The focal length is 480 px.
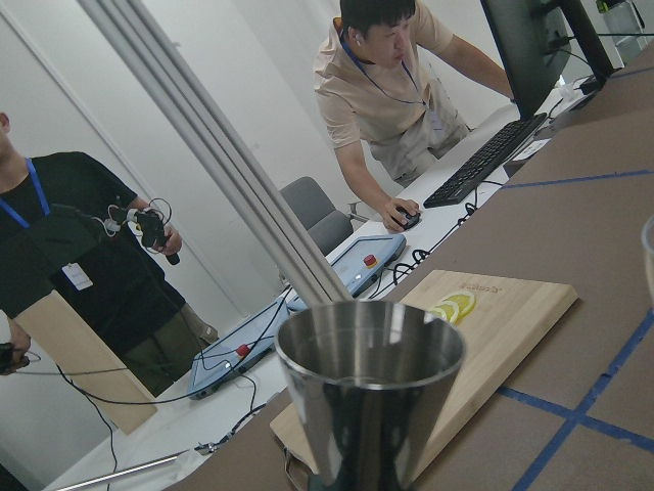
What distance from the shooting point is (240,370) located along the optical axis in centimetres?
109.9

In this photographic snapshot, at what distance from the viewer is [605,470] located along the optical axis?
0.342 metres

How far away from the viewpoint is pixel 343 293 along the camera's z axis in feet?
2.343

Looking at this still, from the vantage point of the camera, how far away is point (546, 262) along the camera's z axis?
1.968 ft

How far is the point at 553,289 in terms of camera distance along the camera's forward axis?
52.0 cm

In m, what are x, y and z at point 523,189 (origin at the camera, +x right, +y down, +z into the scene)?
(0.336, -0.100, 0.814)

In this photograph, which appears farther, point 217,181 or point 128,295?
point 128,295

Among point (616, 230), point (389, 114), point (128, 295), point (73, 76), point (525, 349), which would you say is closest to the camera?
point (525, 349)

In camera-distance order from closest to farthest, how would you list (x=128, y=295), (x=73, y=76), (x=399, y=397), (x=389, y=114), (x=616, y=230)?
1. (x=399, y=397)
2. (x=616, y=230)
3. (x=128, y=295)
4. (x=389, y=114)
5. (x=73, y=76)

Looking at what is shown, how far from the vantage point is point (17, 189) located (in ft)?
4.614

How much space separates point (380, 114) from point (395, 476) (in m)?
1.615

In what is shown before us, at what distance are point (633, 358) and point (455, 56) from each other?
1435 mm

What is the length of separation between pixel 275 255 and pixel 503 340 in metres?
0.323

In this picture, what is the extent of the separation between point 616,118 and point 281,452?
0.787m

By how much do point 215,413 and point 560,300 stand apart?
759mm

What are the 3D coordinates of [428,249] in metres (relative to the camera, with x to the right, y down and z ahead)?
(0.233, 0.002, 1.096)

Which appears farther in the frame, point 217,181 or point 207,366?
point 207,366

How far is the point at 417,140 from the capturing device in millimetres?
1909

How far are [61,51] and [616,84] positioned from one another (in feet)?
7.840

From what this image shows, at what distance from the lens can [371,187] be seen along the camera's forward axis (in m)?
1.483

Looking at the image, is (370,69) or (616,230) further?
(370,69)

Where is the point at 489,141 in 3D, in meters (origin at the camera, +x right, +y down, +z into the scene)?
(0.490, -0.321, 1.435)

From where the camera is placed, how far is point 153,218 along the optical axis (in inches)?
47.72
